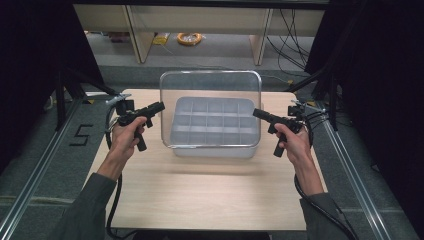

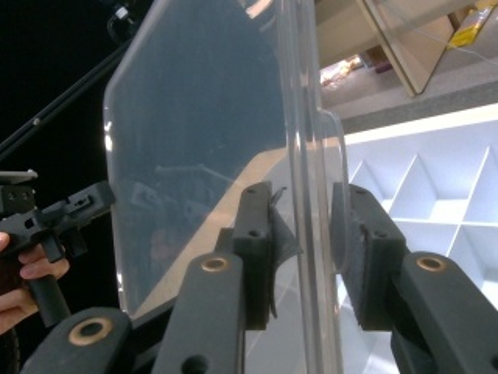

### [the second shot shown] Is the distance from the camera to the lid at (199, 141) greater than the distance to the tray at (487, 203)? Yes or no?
No

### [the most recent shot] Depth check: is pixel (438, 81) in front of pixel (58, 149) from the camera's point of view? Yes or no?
No

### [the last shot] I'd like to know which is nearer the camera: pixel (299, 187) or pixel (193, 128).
Pixel (299, 187)

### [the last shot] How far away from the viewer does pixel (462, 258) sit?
About 8.8 inches

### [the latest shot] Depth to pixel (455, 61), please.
About 62.9 inches

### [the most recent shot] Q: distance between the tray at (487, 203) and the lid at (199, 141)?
About 8.6 inches

